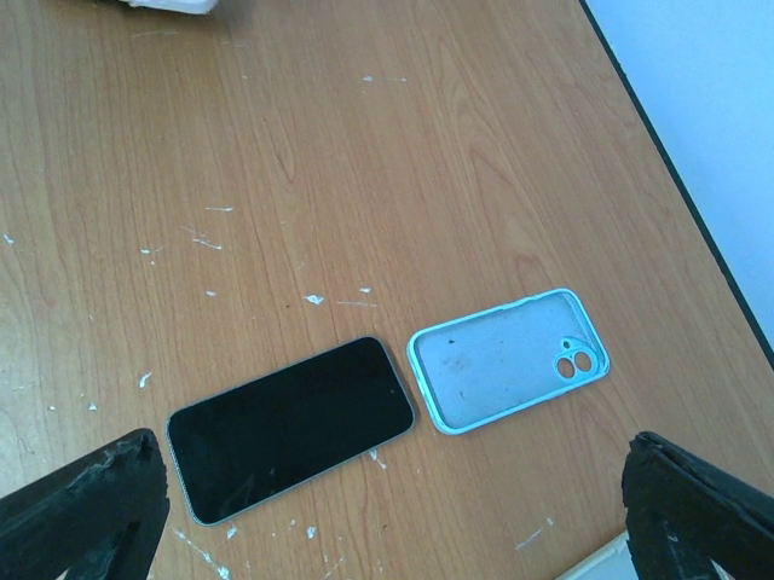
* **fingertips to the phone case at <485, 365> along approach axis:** 21 centimetres
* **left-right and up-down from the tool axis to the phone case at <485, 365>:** 7 centimetres right and 14 centimetres down
